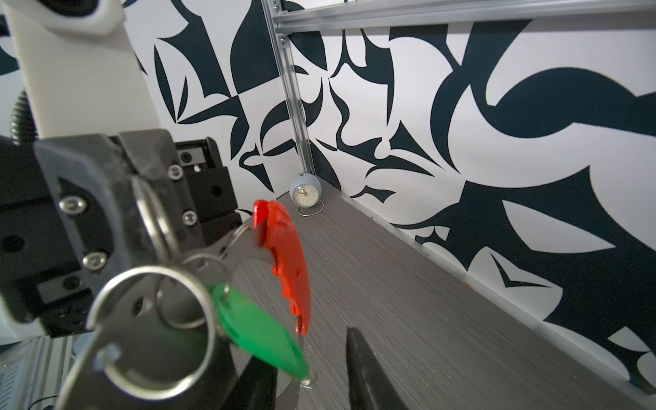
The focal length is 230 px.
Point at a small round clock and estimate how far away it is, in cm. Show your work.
Position in the image: (306, 185)
Opposite edges: (290, 196), (320, 192)
Span in the image = sqrt((320 - 290)**2 + (196 - 192)**2) = 30 px
True span ~ 8.2 cm
Depth = focal length * true span / span in the image = 230 * 8.2 / 30 = 62.9 cm
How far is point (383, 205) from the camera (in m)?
0.598
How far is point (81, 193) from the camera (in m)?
0.086
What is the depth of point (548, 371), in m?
0.333
